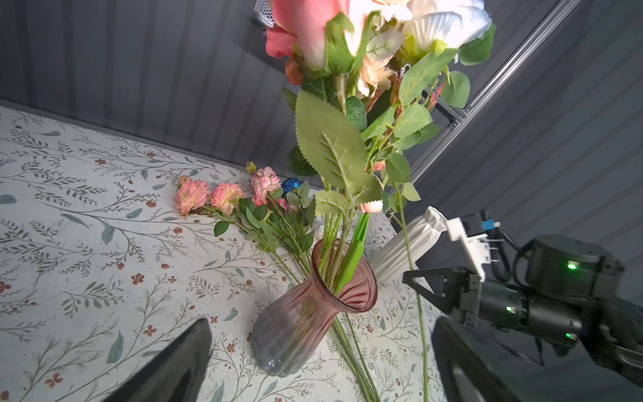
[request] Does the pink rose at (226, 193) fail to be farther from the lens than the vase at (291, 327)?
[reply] no
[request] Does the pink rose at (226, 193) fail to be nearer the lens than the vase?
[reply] yes
